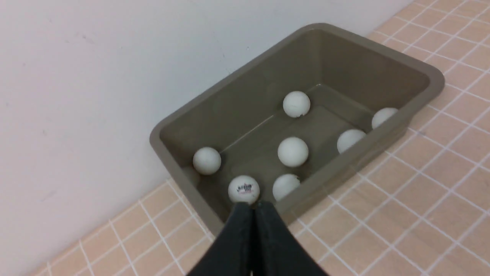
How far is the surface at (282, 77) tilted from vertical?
4 deg

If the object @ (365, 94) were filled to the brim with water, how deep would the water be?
89 mm

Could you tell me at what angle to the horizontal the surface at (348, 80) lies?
79 deg

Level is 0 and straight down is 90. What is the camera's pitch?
46 deg

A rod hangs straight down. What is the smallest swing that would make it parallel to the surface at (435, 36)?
90 deg

